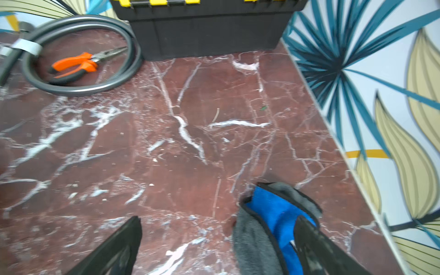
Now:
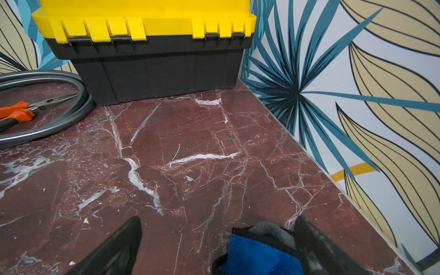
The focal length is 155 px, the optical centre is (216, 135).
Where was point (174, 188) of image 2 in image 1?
[214, 145]
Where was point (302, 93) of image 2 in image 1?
[345, 69]
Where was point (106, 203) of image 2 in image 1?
[166, 150]
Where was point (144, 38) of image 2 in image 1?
[198, 2]
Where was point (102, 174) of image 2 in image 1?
[160, 127]
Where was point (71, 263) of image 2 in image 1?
[151, 184]
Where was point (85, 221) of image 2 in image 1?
[154, 160]
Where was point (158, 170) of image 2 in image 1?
[201, 129]
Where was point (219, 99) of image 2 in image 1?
[257, 63]
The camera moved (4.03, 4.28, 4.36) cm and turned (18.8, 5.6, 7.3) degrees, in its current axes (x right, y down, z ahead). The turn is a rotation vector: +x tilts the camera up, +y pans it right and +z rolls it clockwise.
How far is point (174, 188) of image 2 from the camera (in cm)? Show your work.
In image 1: (214, 145)
Lens distortion: small
With the camera's turn undone = (214, 145) rotated by (-18.8, -5.6, -7.3) degrees = (203, 201)
Disparity in x = 203 − 174 = 29 px
Pixels from centre = 203 − 216 = -13 px
Depth = (focal length × move right − pixels from centre × move ahead) ÷ disparity = (155 × 4.03 − (-13) × 4.36) ÷ 29 = (624.65 − (-56.68)) ÷ 29 = 681.33 ÷ 29 = 23.5 cm
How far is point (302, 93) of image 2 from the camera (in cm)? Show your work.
In image 1: (345, 69)
Lens distortion: small, but non-square pixels can throw off triangulation
Estimated depth ≈ 34.5 cm
